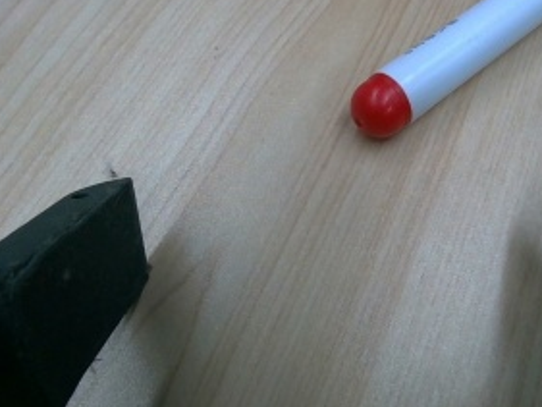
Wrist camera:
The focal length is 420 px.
Please report the distance between the lens and point (x=523, y=346).
(A) 14 centimeters (B) 5 centimeters (C) 23 centimeters (D) 8 centimeters
-> (D) 8 centimeters
Please compute the straight-line distance between point (x=523, y=346) and point (x=162, y=43).
(A) 21 centimeters (B) 12 centimeters
-> (B) 12 centimeters
Please report the distance between the lens and point (x=325, y=379).
(A) 9 centimeters (B) 5 centimeters
-> (A) 9 centimeters
Tell me how far it is between point (x=531, y=93) and point (x=325, y=379).
(A) 9 centimeters (B) 6 centimeters (C) 3 centimeters (D) 15 centimeters
-> (A) 9 centimeters
Looking at this photo, would you say point (x=162, y=43) is nearer to the camera than point (x=519, y=159)?
(A) Yes (B) No
-> (B) No
Estimate the camera's range to point (x=301, y=107).
(A) 11 centimeters (B) 5 centimeters (C) 24 centimeters (D) 53 centimeters
-> (A) 11 centimeters
